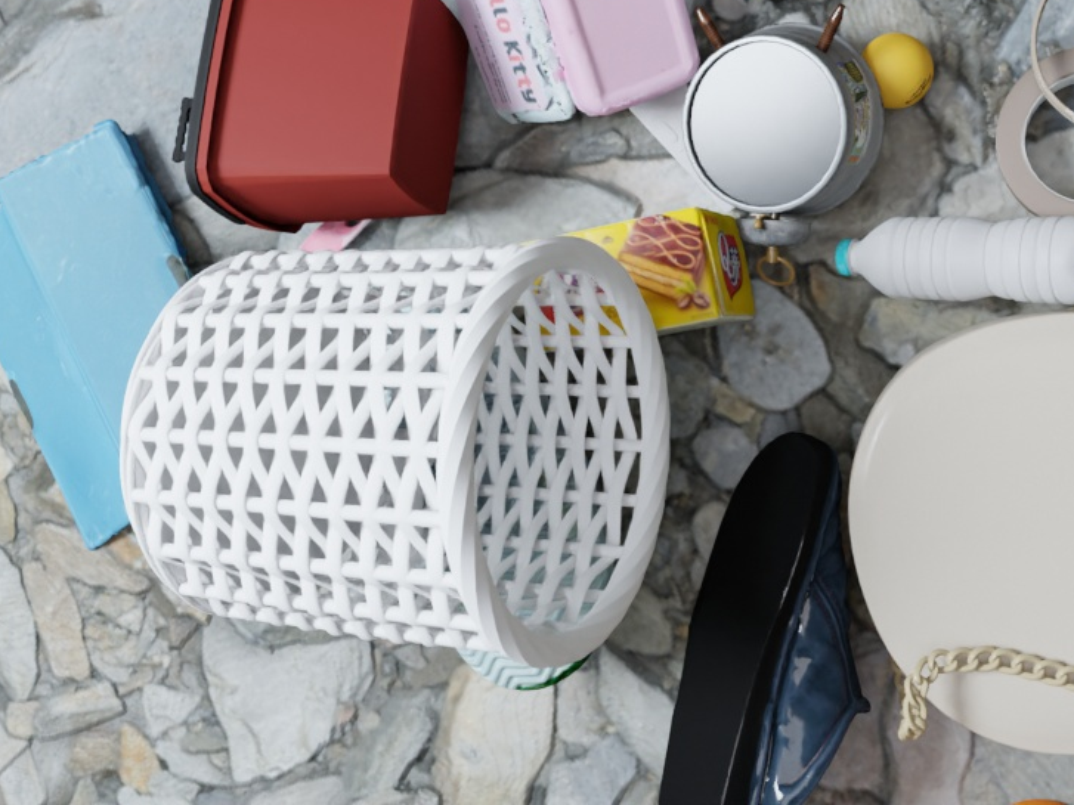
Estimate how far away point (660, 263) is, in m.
0.708
